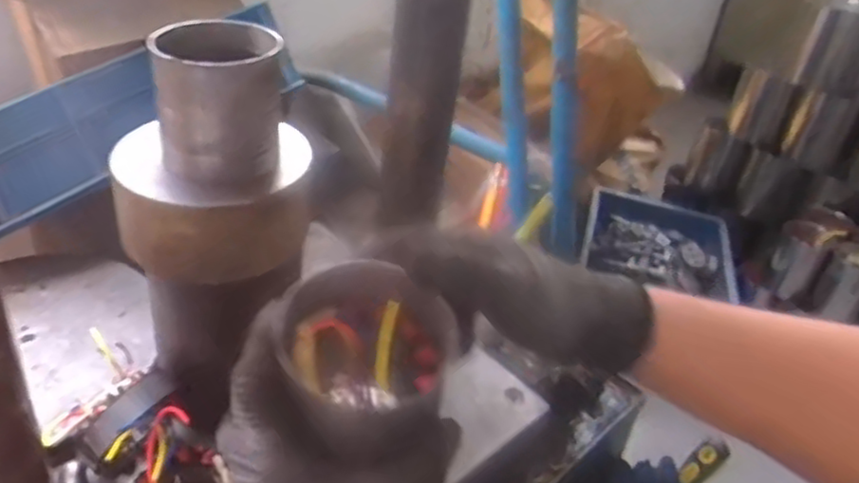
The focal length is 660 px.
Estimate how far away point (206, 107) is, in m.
0.44
